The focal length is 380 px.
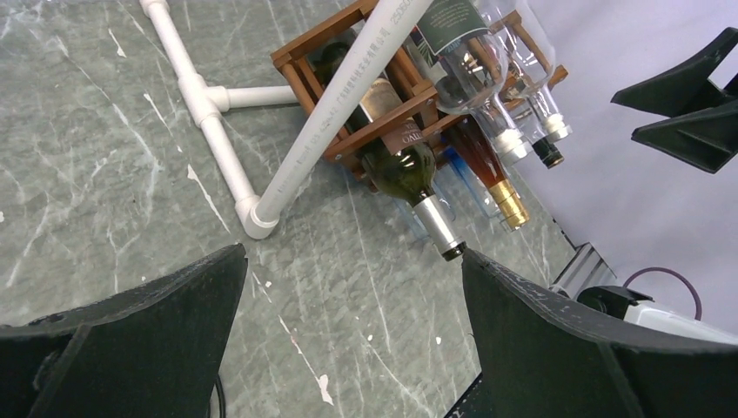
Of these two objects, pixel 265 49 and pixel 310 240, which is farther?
pixel 265 49

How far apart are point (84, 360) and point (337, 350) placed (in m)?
0.401

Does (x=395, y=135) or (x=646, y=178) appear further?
(x=646, y=178)

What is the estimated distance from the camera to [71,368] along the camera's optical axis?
2.45 inches

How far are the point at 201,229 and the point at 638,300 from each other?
569 mm

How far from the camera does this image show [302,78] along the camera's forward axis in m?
0.395

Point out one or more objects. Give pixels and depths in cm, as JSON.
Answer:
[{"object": "dark green wine bottle", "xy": [409, 170], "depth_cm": 39.2}]

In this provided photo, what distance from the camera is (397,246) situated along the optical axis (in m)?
0.554

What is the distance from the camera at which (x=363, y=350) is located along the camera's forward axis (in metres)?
0.457

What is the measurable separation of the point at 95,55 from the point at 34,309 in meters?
0.315

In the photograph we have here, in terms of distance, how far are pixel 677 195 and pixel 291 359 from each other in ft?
2.359

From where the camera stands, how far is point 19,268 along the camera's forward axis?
1.104ft

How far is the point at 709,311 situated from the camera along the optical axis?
70.2 cm

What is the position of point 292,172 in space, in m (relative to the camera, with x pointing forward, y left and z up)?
(0.337, 0.067, 0.034)

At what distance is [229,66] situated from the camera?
1.827 ft

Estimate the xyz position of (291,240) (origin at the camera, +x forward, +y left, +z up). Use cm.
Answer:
(47.8, 9.8, -3.7)

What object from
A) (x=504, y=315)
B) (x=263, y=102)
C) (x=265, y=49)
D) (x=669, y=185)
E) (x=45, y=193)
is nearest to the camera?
(x=504, y=315)

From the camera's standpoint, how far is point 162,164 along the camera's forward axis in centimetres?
44.2
